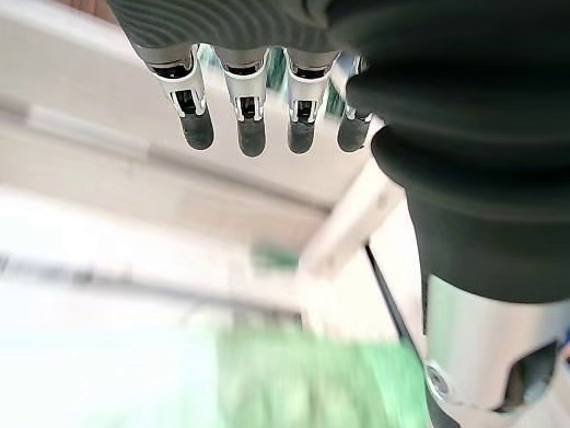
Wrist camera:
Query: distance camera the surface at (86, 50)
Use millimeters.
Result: 240 millimeters
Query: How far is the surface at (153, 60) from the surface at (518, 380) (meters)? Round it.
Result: 0.13 meters
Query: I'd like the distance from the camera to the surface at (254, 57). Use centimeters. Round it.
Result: 13 centimeters
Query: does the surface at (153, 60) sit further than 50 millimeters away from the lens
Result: yes
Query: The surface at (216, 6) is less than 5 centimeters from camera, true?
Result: no
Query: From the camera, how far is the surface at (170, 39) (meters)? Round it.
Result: 0.10 meters
